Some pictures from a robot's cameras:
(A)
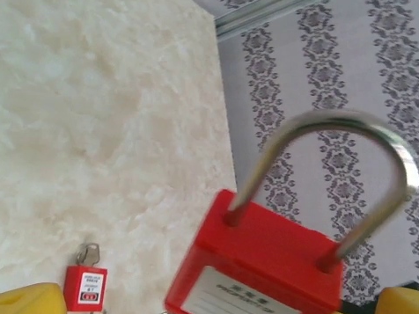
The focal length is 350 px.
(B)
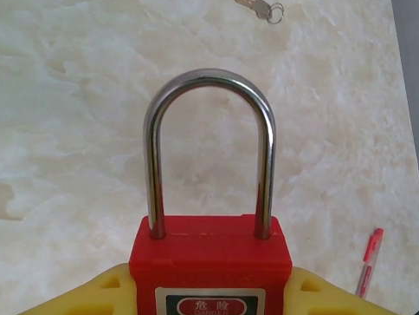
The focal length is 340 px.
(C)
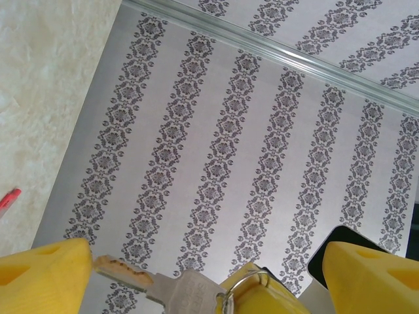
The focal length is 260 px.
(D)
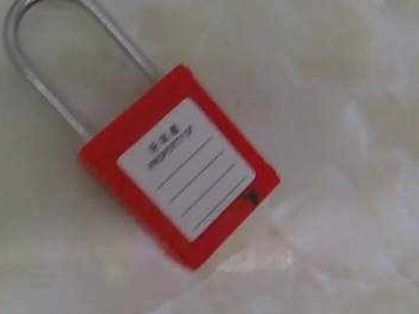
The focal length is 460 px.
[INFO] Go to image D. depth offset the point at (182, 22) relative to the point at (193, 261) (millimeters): 28
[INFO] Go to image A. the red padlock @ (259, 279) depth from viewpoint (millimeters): 83
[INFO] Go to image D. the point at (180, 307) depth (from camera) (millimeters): 142
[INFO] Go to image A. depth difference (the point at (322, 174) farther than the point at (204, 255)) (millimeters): 614
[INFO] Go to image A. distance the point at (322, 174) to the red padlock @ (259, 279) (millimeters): 652
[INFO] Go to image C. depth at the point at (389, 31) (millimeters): 549
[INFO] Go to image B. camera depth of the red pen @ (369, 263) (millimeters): 427
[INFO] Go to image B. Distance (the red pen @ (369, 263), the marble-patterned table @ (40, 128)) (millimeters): 404
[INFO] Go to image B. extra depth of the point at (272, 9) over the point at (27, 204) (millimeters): 173
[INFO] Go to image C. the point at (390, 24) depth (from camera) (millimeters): 533
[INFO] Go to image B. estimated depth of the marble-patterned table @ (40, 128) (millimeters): 239
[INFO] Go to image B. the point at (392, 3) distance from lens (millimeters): 630
